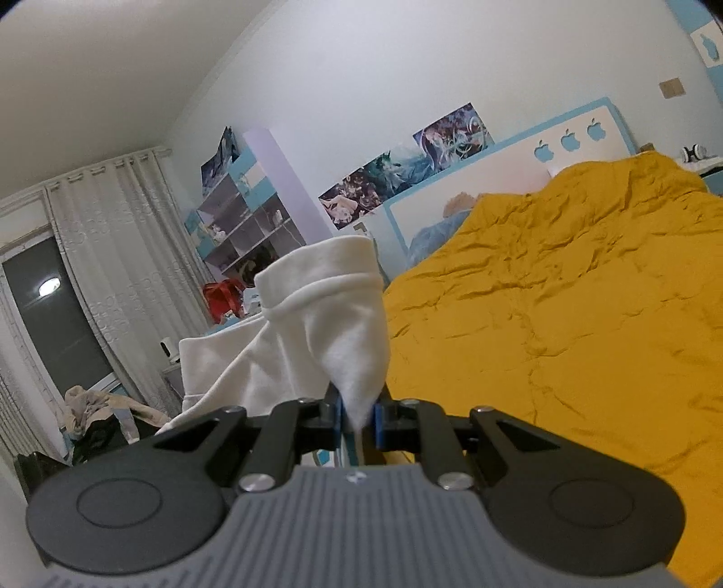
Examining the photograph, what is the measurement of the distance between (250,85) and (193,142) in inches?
36.09

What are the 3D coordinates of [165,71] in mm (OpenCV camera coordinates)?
(-1463, -1800, 1820)

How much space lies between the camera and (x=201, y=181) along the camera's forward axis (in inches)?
109.49

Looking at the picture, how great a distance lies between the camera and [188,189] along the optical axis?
2.926 m

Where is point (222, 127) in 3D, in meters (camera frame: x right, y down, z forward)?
(-1.151, -1.535, 2.453)

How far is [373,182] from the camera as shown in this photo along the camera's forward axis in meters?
2.094

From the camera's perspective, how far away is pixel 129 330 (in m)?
2.236

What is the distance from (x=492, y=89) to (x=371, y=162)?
35.53 inches

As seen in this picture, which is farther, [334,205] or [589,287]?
[334,205]

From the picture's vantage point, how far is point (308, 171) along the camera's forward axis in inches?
90.20

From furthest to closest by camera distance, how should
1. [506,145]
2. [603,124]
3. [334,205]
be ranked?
[334,205] → [506,145] → [603,124]

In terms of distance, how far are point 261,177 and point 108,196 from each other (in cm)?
152.1

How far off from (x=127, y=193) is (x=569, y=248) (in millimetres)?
3236

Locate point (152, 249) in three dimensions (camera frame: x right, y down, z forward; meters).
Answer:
(-1.778, -0.493, 2.553)

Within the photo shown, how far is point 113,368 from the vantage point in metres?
2.105

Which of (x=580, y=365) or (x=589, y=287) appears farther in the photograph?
(x=589, y=287)

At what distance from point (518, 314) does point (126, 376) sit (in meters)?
2.665

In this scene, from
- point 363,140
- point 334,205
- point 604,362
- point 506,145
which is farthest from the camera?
point 334,205

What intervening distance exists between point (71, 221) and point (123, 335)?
3.497 feet

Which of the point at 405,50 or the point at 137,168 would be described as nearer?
the point at 405,50

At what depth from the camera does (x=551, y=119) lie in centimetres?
134.9

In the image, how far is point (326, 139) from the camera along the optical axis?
6.885 ft

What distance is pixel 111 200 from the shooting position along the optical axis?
7.474 ft
